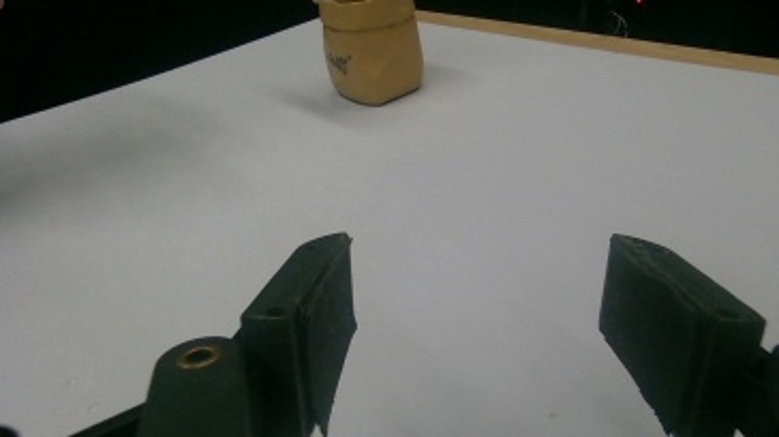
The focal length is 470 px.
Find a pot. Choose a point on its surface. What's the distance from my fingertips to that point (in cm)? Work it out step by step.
Where the fingertips would meet: pixel (474, 277), depth ≈ 11.2 cm
Pot: pixel (373, 46), depth ≈ 34.4 cm
Ahead = object depth - fingertip depth = 34.4 - 11.2 = 23.2 cm
Right of the fingertips ≈ -5.6 cm
Down from the fingertips ≈ -15.8 cm
Straight-line distance = sqrt(ahead^2 + right^2 + down^2) = sqrt(23.2^2 + (-5.6)^2 + (-15.8)^2) = 28.6 cm
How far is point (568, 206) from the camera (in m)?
0.246
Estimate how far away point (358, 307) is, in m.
0.208
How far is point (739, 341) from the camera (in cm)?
6.9
